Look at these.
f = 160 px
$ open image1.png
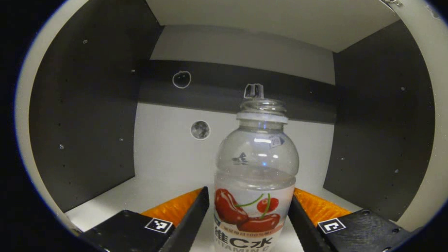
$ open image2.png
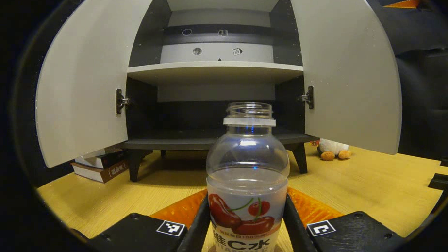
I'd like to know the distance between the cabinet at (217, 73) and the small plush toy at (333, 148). 46.8cm
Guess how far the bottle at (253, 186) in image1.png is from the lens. 8.6cm
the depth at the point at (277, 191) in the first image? 8.5cm
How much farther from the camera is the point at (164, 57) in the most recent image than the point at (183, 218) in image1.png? 48.2cm
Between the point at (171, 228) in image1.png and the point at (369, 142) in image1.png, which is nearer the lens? the point at (171, 228) in image1.png
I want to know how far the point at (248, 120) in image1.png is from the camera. 10.1cm
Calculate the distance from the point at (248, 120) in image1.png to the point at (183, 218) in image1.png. 9.1cm
